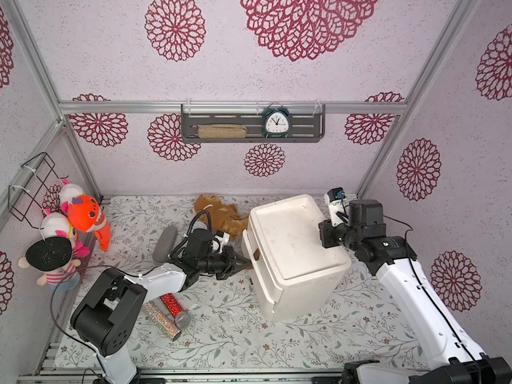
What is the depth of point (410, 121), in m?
0.97
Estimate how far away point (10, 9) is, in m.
0.73
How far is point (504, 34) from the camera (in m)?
0.65
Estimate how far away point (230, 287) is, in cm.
96.2
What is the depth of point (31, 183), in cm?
80.1
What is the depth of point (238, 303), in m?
0.93
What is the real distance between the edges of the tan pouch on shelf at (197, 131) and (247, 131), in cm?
16.6
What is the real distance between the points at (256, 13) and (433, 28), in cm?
50.9
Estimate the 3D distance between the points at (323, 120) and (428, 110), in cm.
33.0
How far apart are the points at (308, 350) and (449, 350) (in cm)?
47.4
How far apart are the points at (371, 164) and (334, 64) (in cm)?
46.8
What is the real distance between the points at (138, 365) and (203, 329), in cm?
21.4
